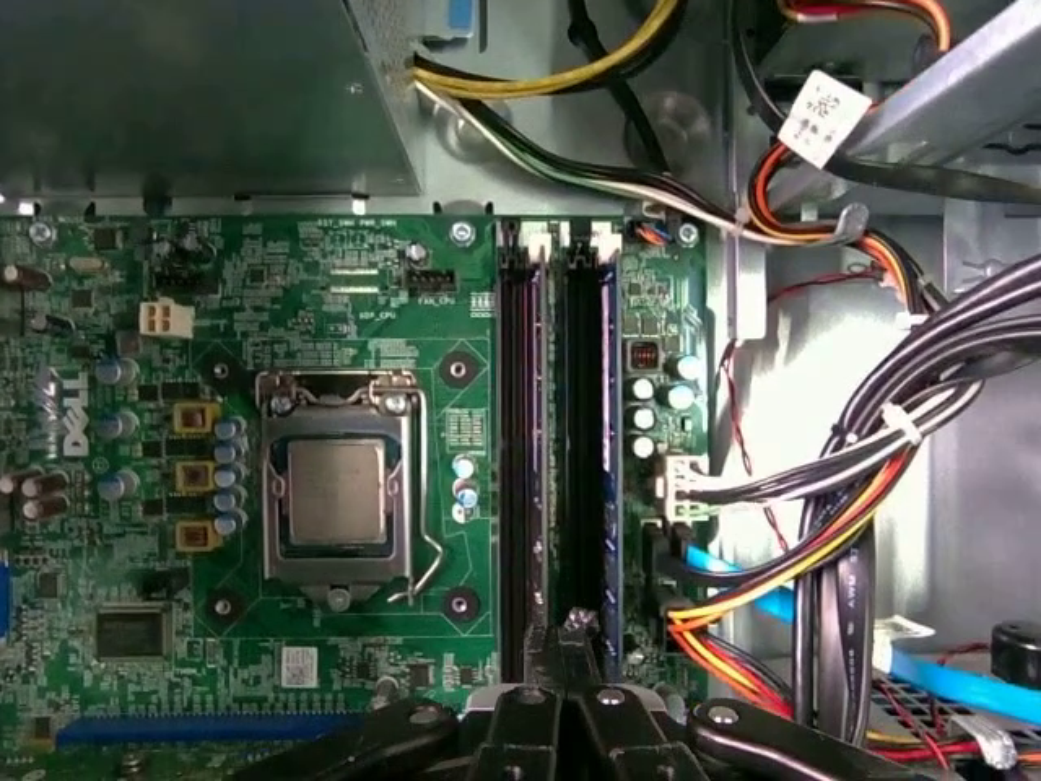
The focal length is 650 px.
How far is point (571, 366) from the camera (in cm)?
20.1
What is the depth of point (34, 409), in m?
0.20
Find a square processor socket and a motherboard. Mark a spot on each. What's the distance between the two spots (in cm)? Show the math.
Square processor socket: at (337, 475), depth ≈ 20.0 cm
Motherboard: at (248, 402), depth ≈ 20.4 cm
Difference in the image plane ≈ 3.7 cm
Depth difference = 20.4 − 20.0 = 0.4 cm
Distance = √(difference in the image plane² + depth difference²) = √(3.7² + 0.4²) = 3.7 cm
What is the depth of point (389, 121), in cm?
15.7
